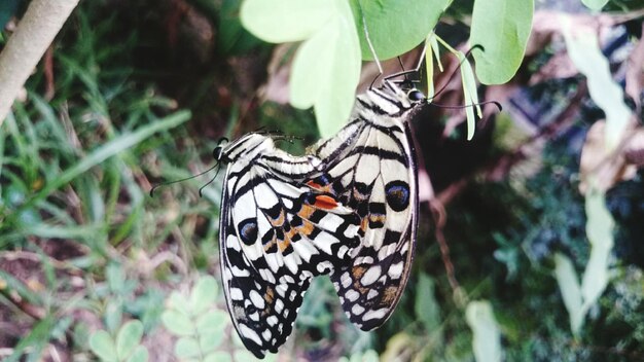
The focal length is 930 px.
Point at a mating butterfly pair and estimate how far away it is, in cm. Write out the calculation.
Pixel: (321, 220)
Edges: (237, 329), (418, 93)
Size in the image = √((418 - 237)² + (329 - 93)²) = 297 px
Physical size ≈ 5.9 cm
Distance = focal length · physical size / size in the image = 930 · 5.9 / 297 = 18.5 cm
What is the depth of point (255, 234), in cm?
19.1
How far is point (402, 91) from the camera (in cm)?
17.5
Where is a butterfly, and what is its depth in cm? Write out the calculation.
Pixel: (374, 198)
Edges: (370, 328), (387, 79)
Size in the image = √((387 - 370)² + (328 - 79)²) = 250 px
Physical size ≈ 4.8 cm
Distance = focal length · physical size / size in the image = 930 · 4.8 / 250 = 17.9 cm
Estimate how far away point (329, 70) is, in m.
0.14
